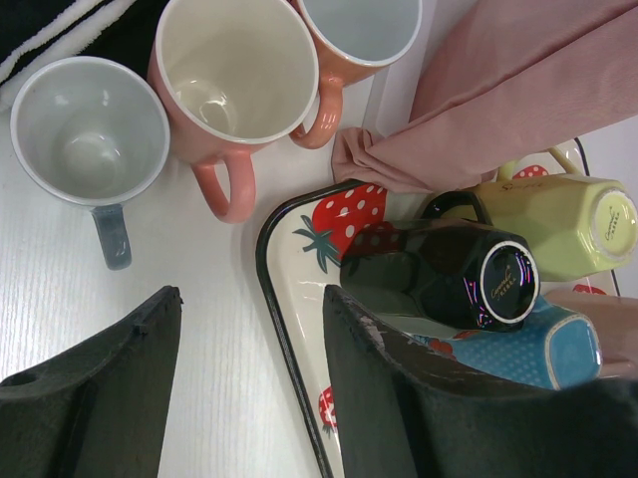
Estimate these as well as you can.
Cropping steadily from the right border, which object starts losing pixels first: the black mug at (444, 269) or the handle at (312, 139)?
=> The black mug.
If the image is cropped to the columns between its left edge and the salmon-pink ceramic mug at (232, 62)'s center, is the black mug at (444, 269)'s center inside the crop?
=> No.
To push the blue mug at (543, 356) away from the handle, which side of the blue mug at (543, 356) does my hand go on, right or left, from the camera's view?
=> Left.
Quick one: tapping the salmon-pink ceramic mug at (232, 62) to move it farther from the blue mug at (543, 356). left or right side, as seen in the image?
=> Right.
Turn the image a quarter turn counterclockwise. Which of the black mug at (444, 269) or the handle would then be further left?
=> The handle.
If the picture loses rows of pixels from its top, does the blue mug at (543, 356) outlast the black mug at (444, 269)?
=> Yes.
